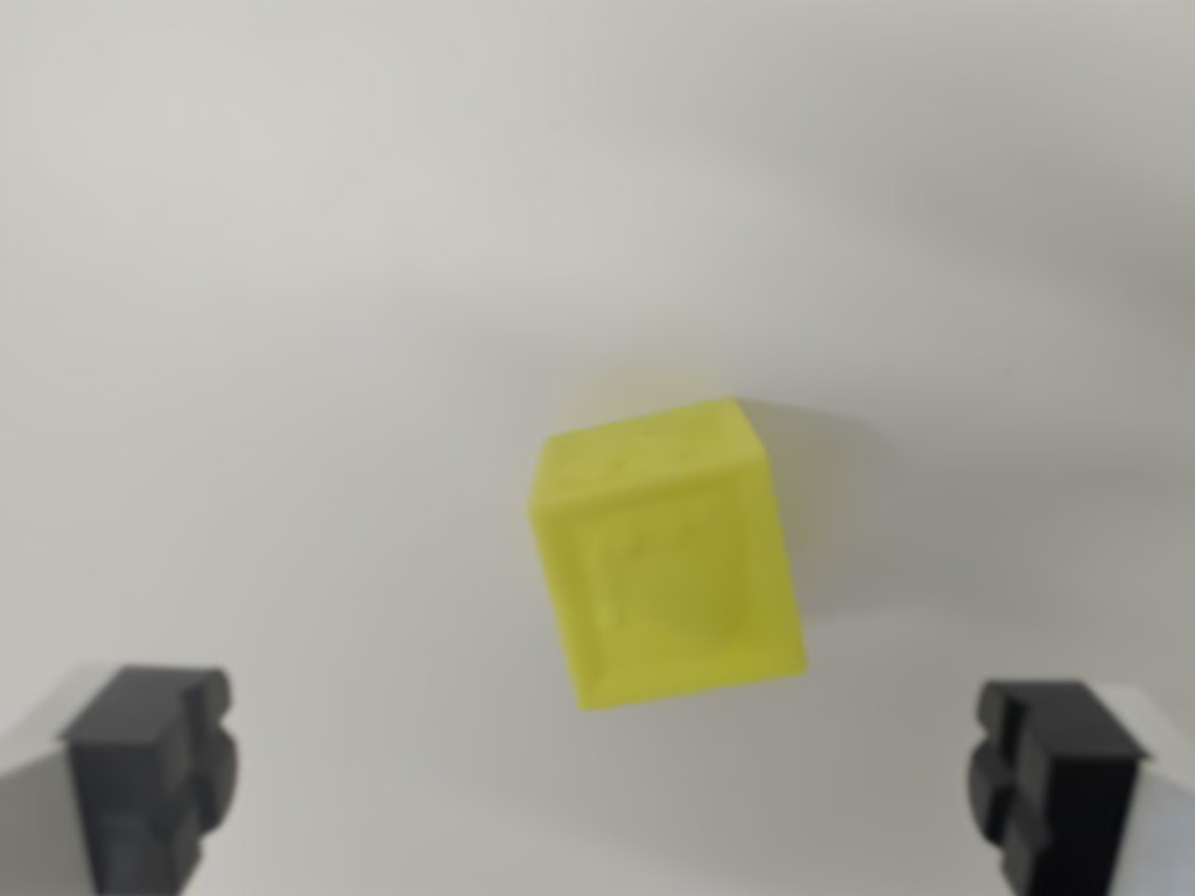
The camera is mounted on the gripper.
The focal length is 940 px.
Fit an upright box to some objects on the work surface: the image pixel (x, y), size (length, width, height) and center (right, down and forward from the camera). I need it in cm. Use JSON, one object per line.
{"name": "yellow cube", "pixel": [660, 536], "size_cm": [5.7, 5.3, 4.9], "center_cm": [1.7, 2.3, 23.6]}

